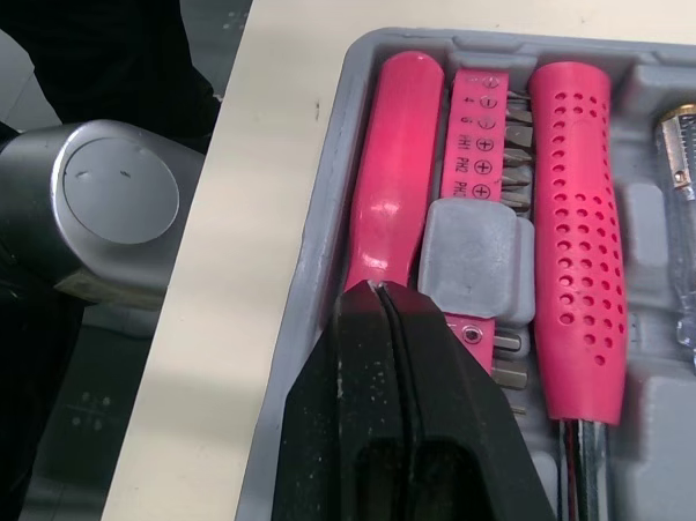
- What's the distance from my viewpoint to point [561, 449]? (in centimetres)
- 9.9 centimetres
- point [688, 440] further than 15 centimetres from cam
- no
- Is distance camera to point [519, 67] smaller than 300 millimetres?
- yes
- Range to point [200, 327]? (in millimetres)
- 128 millimetres
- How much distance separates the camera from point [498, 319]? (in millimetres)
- 108 millimetres
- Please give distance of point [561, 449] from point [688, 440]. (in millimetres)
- 26 millimetres
